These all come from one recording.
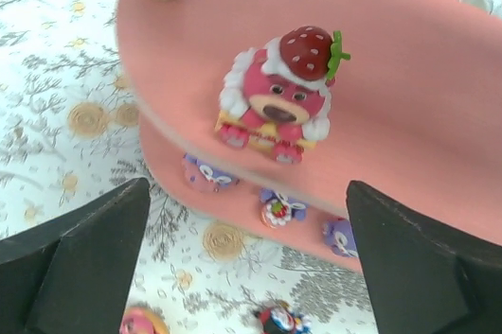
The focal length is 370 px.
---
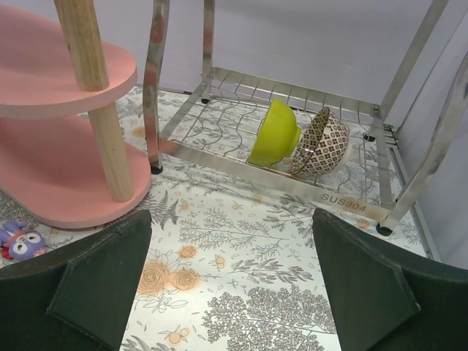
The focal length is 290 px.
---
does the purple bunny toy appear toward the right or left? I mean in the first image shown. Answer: Right
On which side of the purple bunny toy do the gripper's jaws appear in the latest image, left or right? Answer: Right
